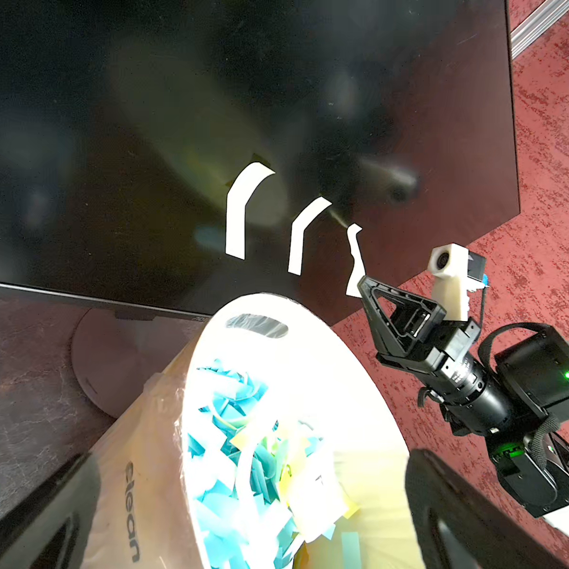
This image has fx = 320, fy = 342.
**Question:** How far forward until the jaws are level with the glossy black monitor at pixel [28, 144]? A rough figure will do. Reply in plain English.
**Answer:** For the fingertips to be even with the glossy black monitor at pixel [28, 144], the arm must advance 12 centimeters.

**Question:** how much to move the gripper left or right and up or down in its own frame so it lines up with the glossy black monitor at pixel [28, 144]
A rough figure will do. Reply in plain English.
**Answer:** To line the gripper up with the glossy black monitor at pixel [28, 144] in its own frame, it should move 12 centimeters left and 7 centimeters up.

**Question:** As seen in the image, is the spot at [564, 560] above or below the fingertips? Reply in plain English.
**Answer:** In the image, the spot at [564, 560] is below the fingertips.

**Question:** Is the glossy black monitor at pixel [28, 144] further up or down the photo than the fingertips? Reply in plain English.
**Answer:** The glossy black monitor at pixel [28, 144] is further up in the photo.

